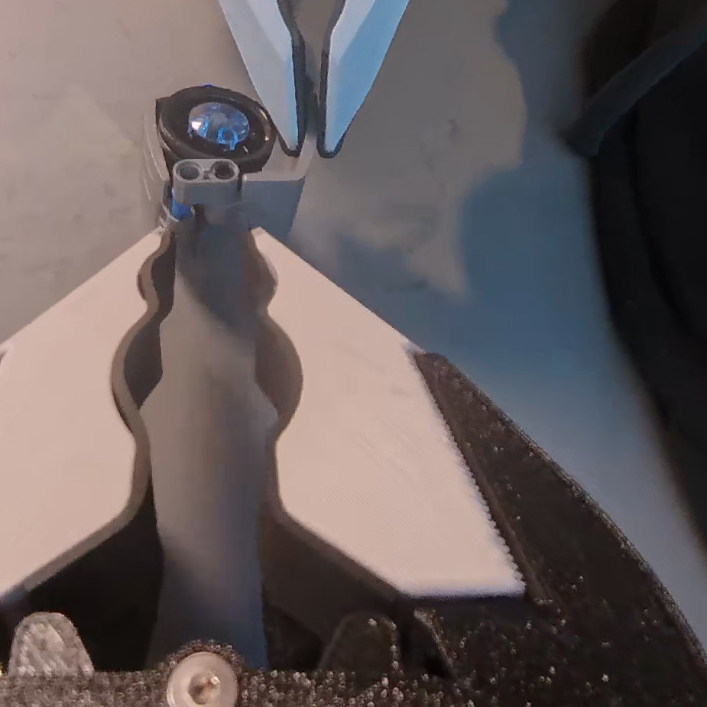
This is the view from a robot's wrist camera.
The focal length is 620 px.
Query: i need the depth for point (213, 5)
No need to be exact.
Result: 20 cm
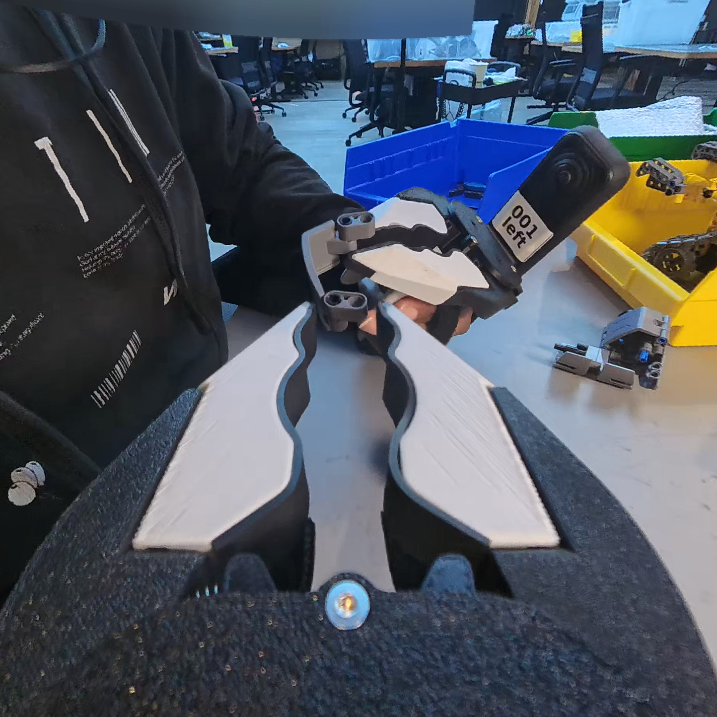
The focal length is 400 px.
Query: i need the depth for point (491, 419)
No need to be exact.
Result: 9 cm
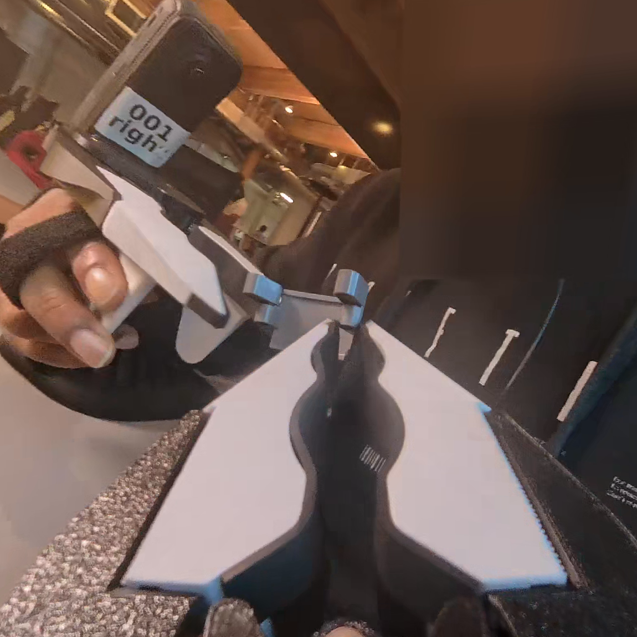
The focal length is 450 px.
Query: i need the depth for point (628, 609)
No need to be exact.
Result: 5 cm
